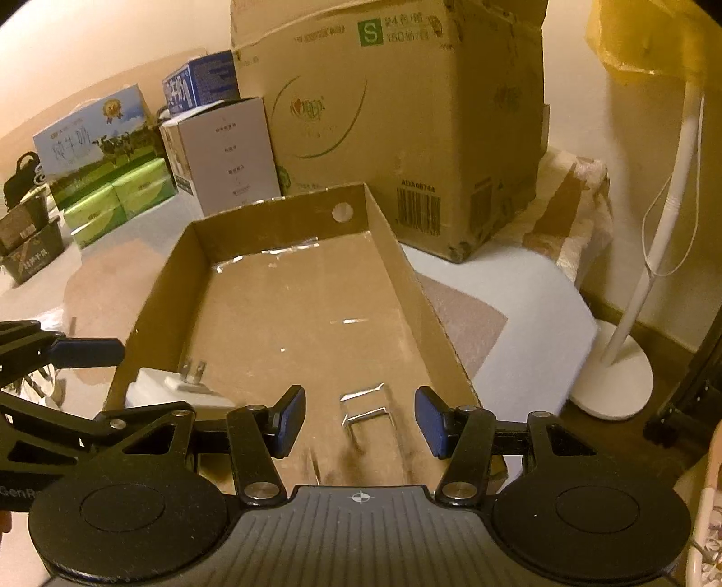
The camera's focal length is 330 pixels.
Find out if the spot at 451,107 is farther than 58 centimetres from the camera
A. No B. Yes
A
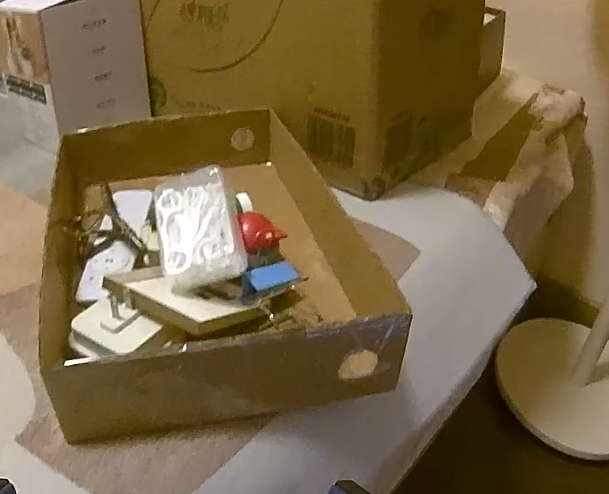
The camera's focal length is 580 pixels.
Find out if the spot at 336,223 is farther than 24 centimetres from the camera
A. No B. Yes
B
